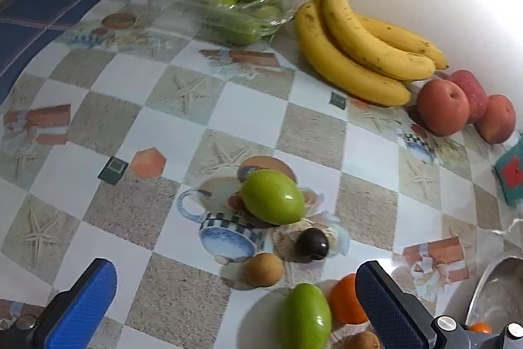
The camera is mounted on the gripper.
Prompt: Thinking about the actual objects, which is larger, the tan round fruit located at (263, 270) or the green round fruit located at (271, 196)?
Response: the green round fruit

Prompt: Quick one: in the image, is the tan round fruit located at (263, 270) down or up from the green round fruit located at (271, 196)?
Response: down

